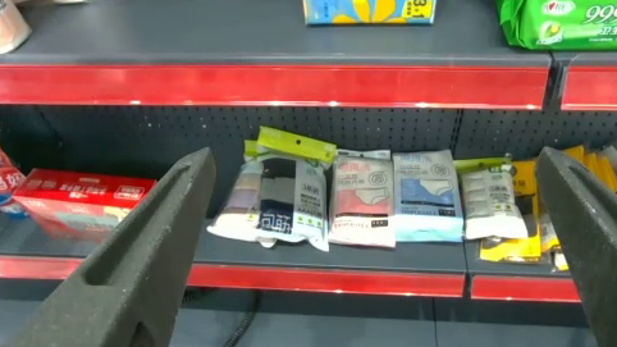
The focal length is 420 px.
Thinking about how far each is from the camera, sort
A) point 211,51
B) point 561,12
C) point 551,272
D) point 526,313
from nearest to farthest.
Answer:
point 561,12 < point 211,51 < point 551,272 < point 526,313

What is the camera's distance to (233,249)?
30.26 inches

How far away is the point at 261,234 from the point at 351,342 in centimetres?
48.4

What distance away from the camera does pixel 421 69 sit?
0.389 metres

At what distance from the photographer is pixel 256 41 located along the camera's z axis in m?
0.434

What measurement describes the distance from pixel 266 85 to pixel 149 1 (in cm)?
22.0

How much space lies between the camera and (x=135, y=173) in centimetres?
96.1

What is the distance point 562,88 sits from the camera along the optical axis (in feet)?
1.243

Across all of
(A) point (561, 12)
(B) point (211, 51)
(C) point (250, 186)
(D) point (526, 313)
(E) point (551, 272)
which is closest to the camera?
(A) point (561, 12)

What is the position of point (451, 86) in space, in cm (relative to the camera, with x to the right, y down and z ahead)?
(13.6, -8.3, 39.3)

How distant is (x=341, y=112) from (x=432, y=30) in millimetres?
402

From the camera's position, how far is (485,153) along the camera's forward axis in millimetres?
855

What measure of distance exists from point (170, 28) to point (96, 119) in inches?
20.08

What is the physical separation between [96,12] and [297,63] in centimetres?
27.2

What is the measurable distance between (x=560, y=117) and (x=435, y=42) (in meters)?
0.516

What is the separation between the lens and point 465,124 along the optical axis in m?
0.811

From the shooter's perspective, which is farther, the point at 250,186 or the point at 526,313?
the point at 526,313

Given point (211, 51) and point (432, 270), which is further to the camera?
point (432, 270)

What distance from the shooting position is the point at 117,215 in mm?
724

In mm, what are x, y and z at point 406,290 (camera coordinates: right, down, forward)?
(172, 205, 730)

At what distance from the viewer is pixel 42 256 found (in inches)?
31.26

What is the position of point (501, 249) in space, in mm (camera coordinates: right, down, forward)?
(338, 133, 716)
